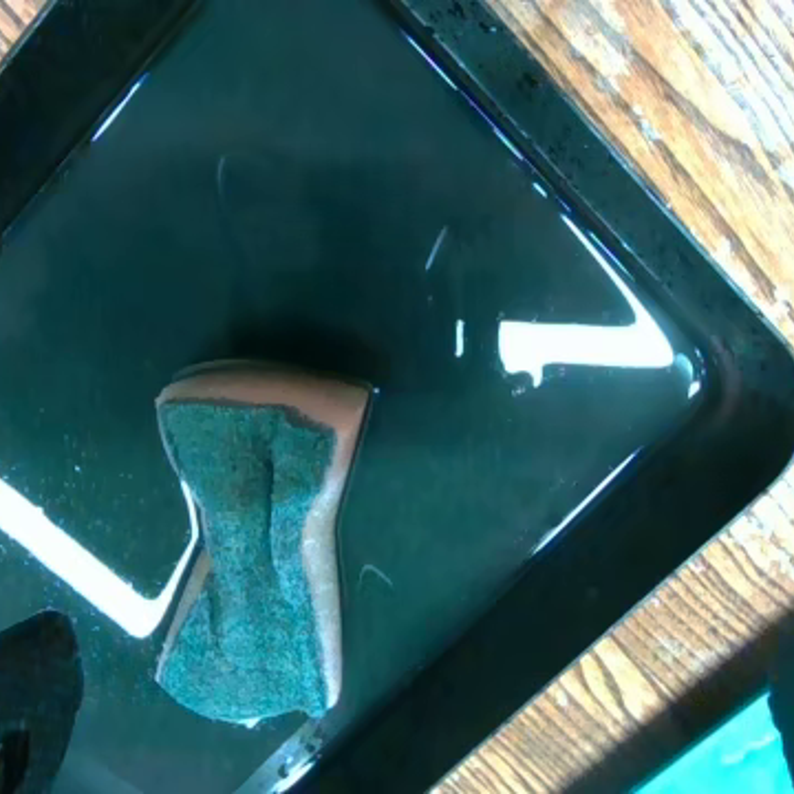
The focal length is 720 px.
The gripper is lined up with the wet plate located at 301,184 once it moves 3.2 centimetres to the left and 4.1 centimetres up.
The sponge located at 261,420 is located 8.9 centimetres from the end effector's fingertips.
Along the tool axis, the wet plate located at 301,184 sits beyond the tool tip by 11.9 centimetres.
